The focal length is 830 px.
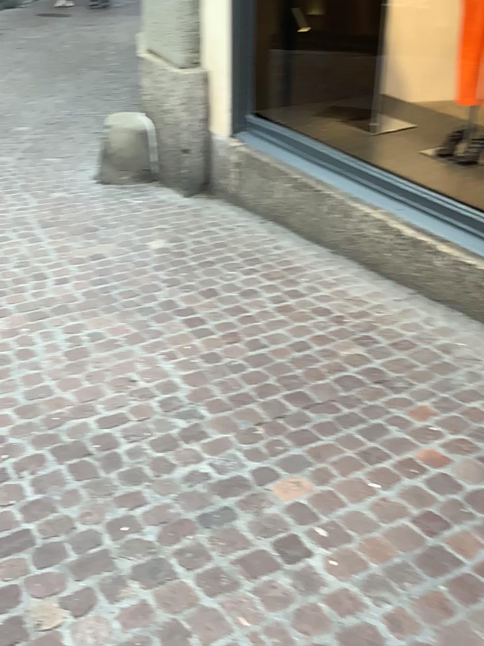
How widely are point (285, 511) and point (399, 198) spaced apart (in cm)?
186

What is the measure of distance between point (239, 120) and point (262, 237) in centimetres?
80

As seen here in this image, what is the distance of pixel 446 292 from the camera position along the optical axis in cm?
339

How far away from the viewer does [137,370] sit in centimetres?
305

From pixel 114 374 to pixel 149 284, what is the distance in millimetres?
840

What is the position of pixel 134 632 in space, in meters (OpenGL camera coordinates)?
(-0.25, -0.71, -1.89)

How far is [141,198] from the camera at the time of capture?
193 inches

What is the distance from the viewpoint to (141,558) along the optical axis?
6.98ft

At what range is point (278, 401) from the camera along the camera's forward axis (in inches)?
111

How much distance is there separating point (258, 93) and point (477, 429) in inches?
109

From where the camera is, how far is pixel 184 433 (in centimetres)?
266

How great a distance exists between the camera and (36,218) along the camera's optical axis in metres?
4.67

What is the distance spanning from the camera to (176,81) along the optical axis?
16.0 ft

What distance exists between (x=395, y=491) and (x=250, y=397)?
26.9 inches

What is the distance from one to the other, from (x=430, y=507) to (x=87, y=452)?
1.05 meters

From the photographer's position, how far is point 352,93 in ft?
16.1

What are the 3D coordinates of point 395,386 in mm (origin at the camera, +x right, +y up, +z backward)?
(530, -219, -2863)

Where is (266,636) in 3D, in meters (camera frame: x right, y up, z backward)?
(0.06, -0.71, -1.87)
